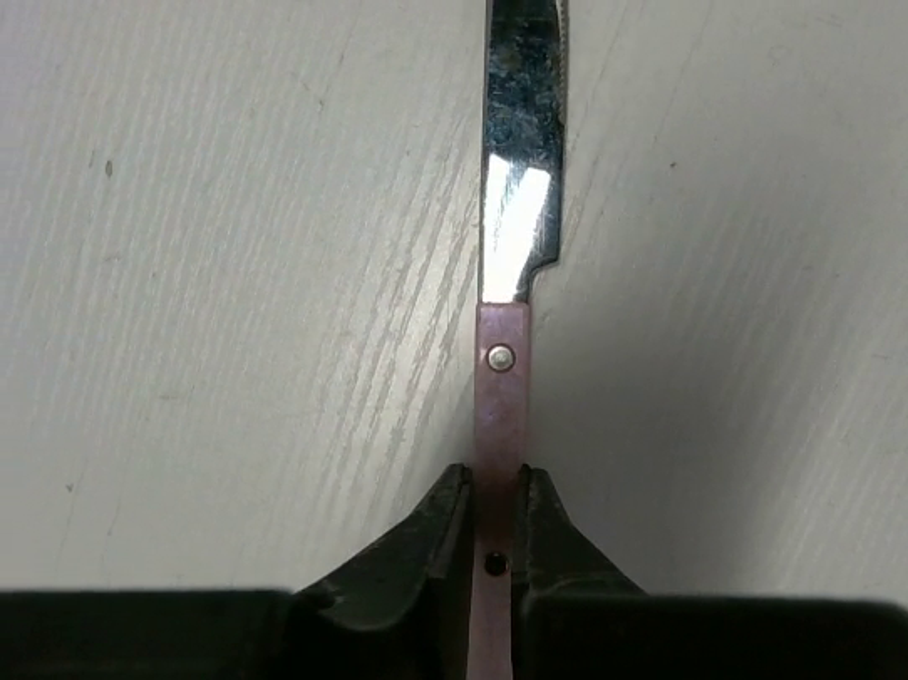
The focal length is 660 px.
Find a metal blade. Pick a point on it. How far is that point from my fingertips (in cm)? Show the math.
Where the fingertips would meet: pixel (499, 482), depth ≈ 14.9 cm
Metal blade: pixel (526, 29), depth ≈ 13.3 cm
Forward = object depth - fingertip depth = 13.3 - 14.9 = -1.6 cm
Right of the fingertips ≈ 0.6 cm
Down from the fingertips ≈ -9.4 cm
Total distance = √(forward² + right² + down²) = √((-1.6)² + 0.6² + (-9.4)²) = 9.6 cm
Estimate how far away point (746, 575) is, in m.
0.151
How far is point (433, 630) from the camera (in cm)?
7.4
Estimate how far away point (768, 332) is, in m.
0.143
